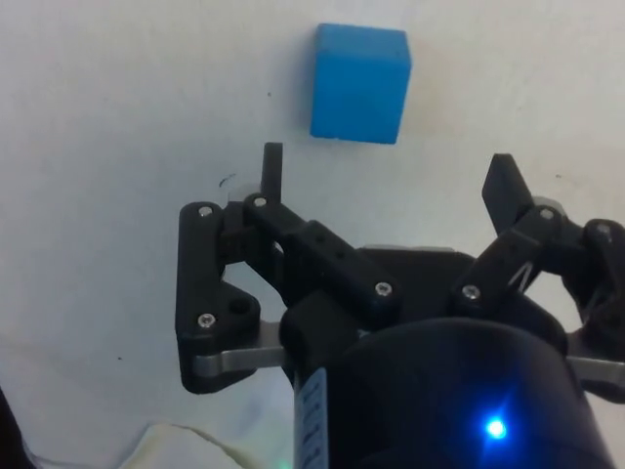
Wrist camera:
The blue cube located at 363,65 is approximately 2 inches in width.
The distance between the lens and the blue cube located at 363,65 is 12 inches.
